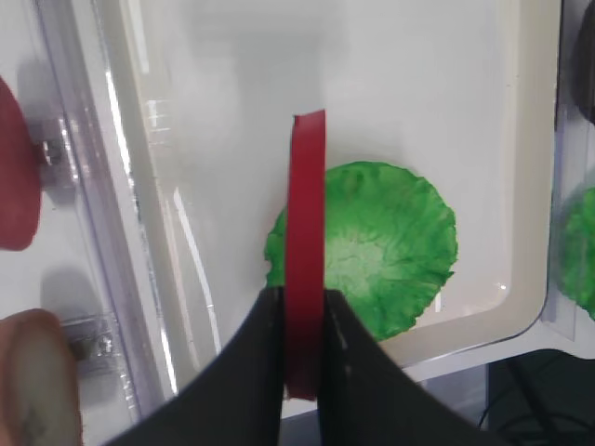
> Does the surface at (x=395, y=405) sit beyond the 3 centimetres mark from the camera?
yes
